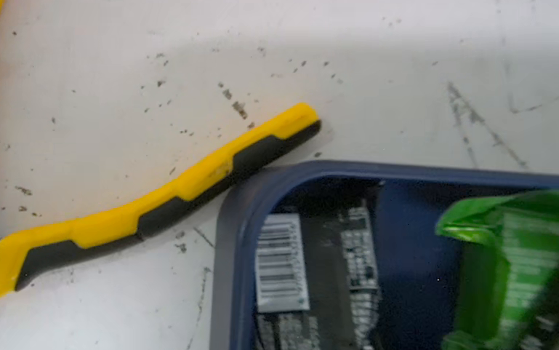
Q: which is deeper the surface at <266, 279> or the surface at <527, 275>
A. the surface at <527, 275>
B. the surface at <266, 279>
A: A
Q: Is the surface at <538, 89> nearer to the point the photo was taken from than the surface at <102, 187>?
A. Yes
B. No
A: B
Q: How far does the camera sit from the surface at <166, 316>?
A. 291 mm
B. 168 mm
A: B
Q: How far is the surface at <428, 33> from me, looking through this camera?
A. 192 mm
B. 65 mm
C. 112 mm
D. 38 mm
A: A
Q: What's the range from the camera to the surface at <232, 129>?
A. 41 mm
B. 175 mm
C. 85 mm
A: B
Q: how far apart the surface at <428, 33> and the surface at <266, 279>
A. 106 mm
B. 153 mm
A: A
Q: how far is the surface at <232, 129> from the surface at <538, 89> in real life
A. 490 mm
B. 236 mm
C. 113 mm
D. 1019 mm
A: C
